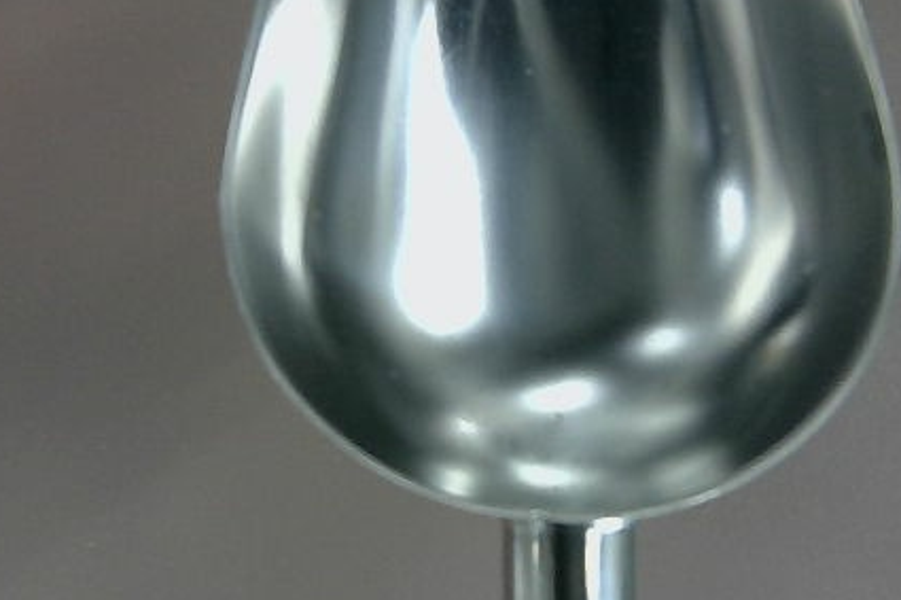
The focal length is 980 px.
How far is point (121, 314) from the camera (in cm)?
31.8
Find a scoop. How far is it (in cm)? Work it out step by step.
Position in the image: (560, 196)
Edges: (255, 332), (874, 332)
Apparent size = 874 - 255 = 619 px
Real size ≈ 8.6 cm
Depth = focal length × real size / apparent size = 980 × 8.6 / 619 = 13.6 cm
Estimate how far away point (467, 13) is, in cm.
13.3
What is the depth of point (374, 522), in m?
0.320
